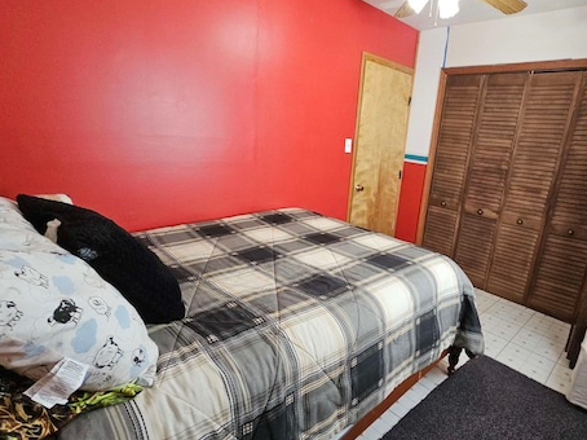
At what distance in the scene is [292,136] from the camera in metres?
2.69

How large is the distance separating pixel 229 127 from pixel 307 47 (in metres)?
0.87

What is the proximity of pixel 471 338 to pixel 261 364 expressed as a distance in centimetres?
127

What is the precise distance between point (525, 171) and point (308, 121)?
1.84 meters

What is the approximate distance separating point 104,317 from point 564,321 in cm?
318

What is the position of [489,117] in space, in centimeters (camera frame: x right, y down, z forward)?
(172, -90, 284)

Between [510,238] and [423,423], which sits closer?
[423,423]

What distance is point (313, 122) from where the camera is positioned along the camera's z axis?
9.09ft

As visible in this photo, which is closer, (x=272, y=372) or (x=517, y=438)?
(x=272, y=372)

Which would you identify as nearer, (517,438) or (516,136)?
(517,438)

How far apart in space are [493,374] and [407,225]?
1873 millimetres

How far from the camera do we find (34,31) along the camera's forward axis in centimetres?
171

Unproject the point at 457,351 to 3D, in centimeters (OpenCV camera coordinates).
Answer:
(94, 75, 187)

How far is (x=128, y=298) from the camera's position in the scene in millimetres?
1099

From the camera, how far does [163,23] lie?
6.55ft

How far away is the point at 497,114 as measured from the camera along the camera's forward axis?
110 inches

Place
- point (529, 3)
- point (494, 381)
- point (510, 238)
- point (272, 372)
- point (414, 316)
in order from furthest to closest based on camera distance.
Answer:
point (510, 238) → point (529, 3) → point (494, 381) → point (414, 316) → point (272, 372)

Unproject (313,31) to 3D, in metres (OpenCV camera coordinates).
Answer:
(0.17, -1.39, 2.58)

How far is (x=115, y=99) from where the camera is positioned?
6.37ft

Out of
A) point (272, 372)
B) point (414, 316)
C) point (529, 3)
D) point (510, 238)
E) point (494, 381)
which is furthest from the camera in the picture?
point (510, 238)

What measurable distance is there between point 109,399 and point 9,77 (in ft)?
5.09

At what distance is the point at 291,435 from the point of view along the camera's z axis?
3.54 ft

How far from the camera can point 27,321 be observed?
0.73 metres
